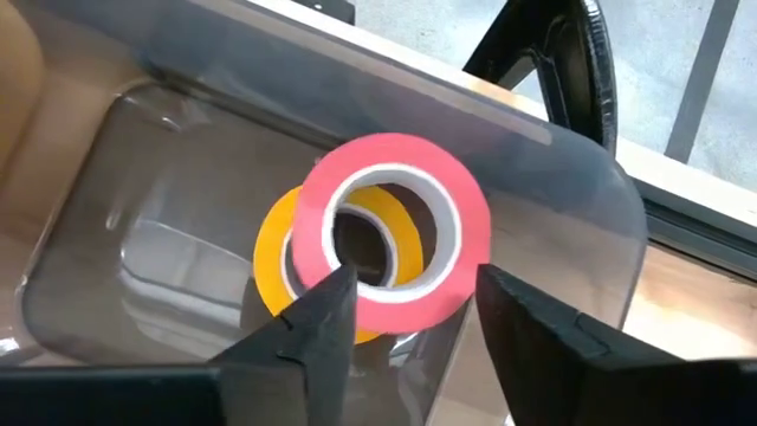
Forward gap along the tool axis between gripper tips and the grey bin located at (155,178)? Report lengths in centimetres.

6.1 centimetres.

In the tool frame, what's the up-or-down component of the offset to the grey bin located at (155,178) from the tool axis? Report lengths in centimetres.

1.3 centimetres up.

what sideways move puts the gripper in line with the grey bin located at (155,178)? Report lengths in centimetres.

11.0 centimetres to the left.

